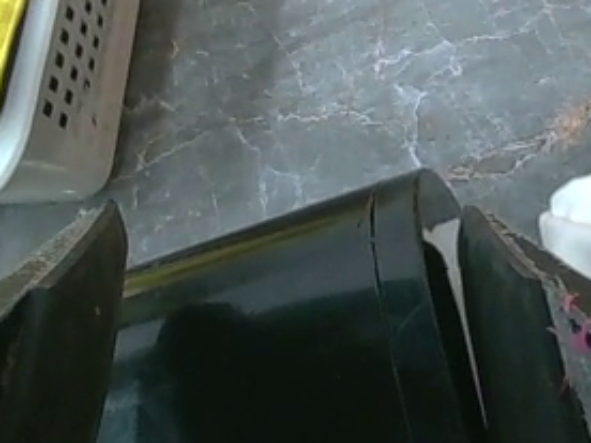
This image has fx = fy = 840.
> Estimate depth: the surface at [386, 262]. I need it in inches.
5.9 in
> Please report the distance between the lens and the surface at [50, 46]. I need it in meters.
0.304 m
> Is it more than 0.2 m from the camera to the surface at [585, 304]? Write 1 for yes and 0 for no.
0
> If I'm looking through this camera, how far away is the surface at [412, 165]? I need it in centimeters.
33.9 cm
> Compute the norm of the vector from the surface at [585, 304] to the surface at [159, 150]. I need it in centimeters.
31.4 cm
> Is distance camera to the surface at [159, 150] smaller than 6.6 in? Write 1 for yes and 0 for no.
0
